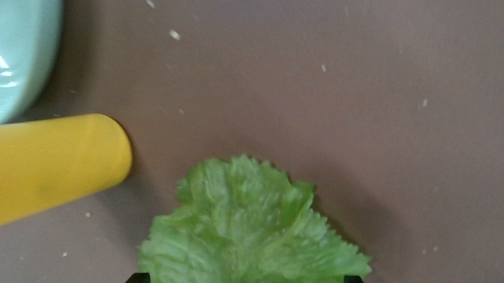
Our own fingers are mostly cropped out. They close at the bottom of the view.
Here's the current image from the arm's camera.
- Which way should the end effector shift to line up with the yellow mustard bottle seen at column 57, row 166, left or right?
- Left, judging by the image.
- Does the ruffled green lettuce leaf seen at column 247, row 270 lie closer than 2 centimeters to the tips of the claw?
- Yes
